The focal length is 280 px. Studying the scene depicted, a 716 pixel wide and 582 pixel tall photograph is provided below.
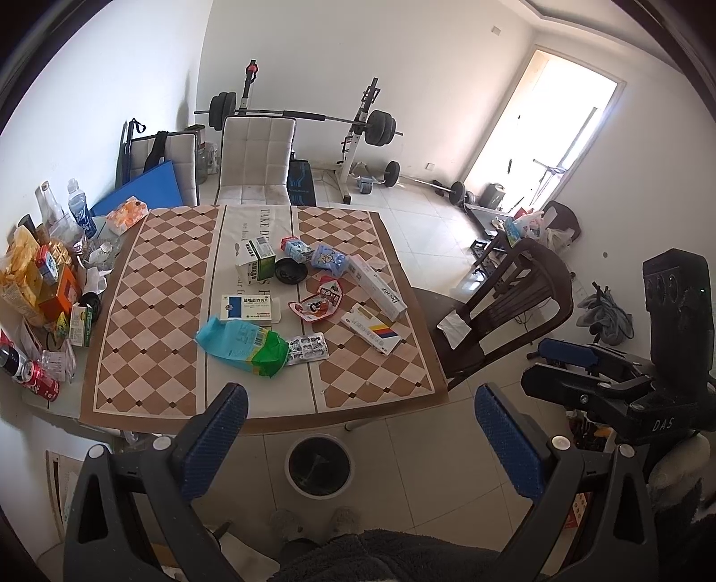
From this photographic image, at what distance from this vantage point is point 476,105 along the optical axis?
2081 mm

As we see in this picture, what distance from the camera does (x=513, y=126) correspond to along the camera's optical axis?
2.177 meters

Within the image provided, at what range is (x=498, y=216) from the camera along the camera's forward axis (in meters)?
2.691

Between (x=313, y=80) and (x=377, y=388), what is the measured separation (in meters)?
2.452

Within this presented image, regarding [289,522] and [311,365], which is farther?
[289,522]

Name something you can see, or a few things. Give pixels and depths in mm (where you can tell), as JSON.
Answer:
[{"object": "blue-green bag", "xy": [244, 347]}, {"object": "long white box", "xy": [378, 287], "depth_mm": 500}, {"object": "round bin", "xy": [319, 464], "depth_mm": 888}, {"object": "red wrapper", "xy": [319, 303], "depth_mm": 486}, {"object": "bench", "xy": [148, 287], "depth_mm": 406}, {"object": "blister pack", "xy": [308, 348], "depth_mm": 421}]

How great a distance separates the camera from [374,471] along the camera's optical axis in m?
0.915

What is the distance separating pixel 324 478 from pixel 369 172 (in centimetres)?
252.4

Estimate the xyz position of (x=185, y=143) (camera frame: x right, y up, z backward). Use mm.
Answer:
(-709, 655, -801)

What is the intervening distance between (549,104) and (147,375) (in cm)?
340.5

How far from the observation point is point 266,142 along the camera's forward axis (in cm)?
113.3

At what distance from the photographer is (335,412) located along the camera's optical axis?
1.243 feet

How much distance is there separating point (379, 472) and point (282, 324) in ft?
2.623

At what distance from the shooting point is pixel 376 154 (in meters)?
2.464

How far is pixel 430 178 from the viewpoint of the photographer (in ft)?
9.167

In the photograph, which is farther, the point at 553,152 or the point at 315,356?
the point at 553,152

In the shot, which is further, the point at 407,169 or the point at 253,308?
the point at 407,169

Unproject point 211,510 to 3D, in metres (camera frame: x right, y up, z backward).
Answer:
(-0.514, -0.708, -0.643)
